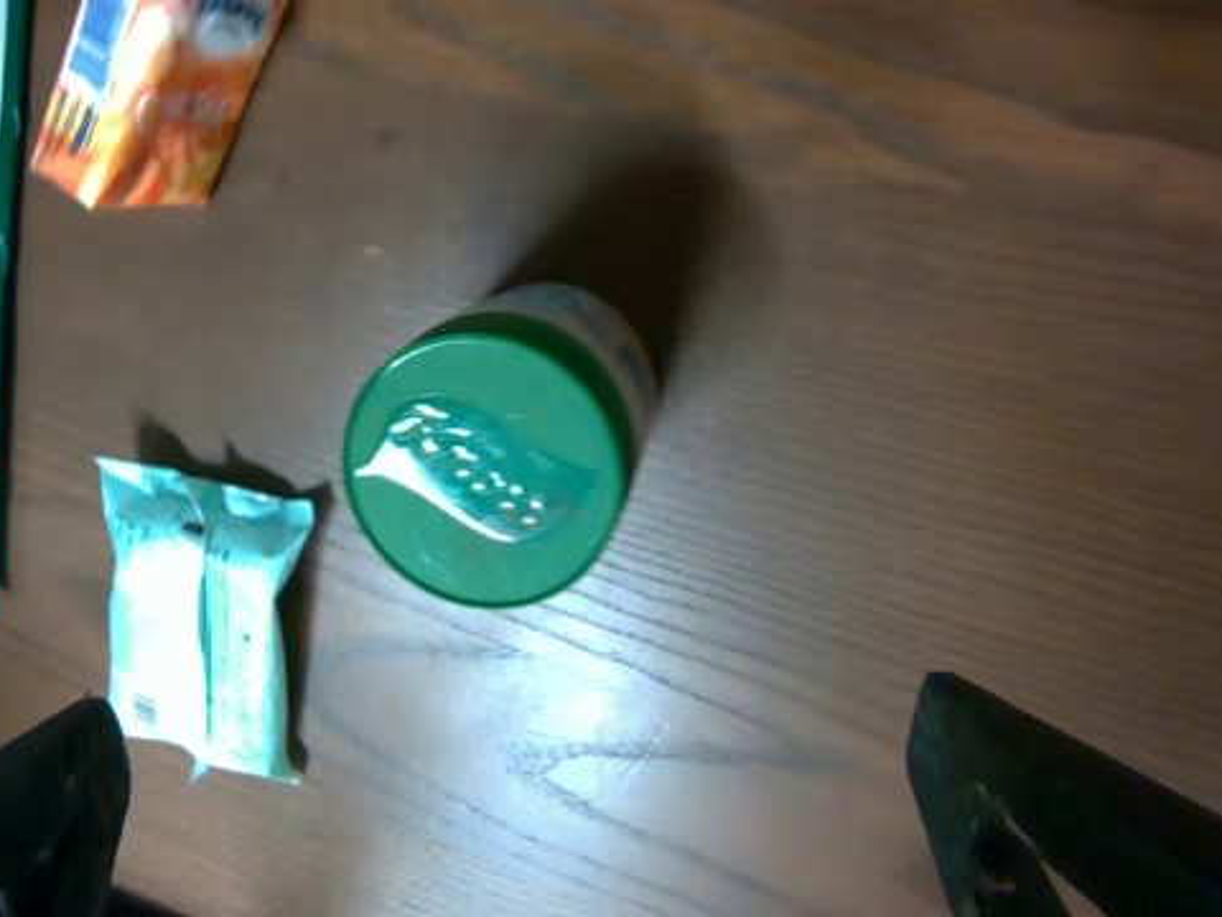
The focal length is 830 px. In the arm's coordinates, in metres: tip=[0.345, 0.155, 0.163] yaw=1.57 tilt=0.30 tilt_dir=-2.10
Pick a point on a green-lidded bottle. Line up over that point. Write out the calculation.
Green-lidded bottle: at (502, 411)
Where the gripper would land: (607, 505)
Error right in the image ~ -0.023 m
Error up in the image ~ 0.019 m
Image right, in the arm's axes = (cos(yaw), sin(yaw)) = (cos(1.57), sin(1.57)) = (0.001, 1.000)
Image up, in the arm's axes = (-sin(yaw), cos(yaw)) = (-1.000, 0.001)
Move = error right * image right + error up * image up = -0.023 * (0.001, 1.000) + 0.019 * (-1.000, 0.001) = (-0.019, -0.023) m
New position = tip + move = (0.345, 0.155) + (-0.019, -0.023) = (0.326, 0.132) m
Length of the move = sqrt((-0.019)**2 + (-0.023)**2) = 0.030 m
Lined up before the move (within 0.02 m)? 0.030 >= 0.02, so no
